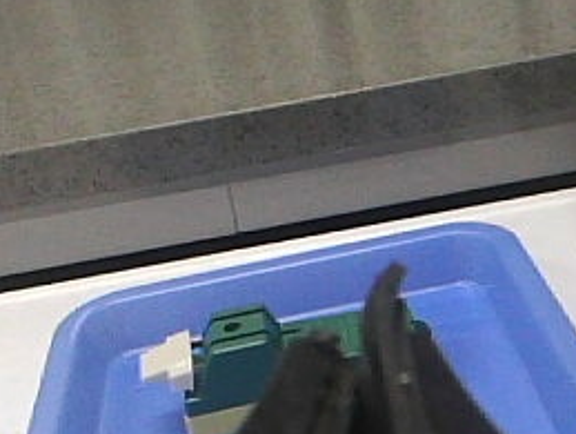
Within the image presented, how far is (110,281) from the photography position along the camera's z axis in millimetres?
728

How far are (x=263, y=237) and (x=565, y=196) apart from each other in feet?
0.677

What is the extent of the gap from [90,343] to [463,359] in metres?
0.206

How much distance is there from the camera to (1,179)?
71.7 cm

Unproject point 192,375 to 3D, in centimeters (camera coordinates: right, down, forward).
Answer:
(-4.5, 7.5, 53.1)

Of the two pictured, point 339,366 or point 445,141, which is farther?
point 445,141

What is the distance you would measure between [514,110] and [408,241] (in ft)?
0.456

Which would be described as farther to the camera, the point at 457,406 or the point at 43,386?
the point at 43,386

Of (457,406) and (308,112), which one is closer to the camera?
(457,406)

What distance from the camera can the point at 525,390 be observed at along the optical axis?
0.528m

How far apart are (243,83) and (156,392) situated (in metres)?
0.258

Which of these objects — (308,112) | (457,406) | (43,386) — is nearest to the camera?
(457,406)

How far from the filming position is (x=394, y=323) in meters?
0.117

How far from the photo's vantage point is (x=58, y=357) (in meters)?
0.592

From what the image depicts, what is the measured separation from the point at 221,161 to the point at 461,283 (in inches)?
7.30

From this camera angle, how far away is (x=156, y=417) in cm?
57.0

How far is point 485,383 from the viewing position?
541 mm

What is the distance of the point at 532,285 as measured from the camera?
0.567 m

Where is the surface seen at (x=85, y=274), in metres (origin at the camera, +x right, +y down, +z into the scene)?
(-0.136, 0.039, 0.752)

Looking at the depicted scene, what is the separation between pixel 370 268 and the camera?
2.080 feet

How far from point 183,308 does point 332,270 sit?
88 mm

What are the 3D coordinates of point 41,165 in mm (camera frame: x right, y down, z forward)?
(-159, -33, 714)

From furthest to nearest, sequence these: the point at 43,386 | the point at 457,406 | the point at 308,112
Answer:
the point at 308,112, the point at 43,386, the point at 457,406
